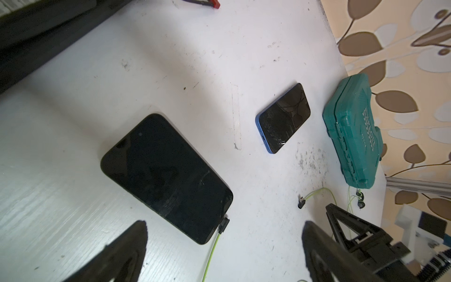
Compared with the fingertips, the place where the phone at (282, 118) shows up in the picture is higher.
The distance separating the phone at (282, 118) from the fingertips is 23.1 centimetres.
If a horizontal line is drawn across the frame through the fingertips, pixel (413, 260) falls below it.
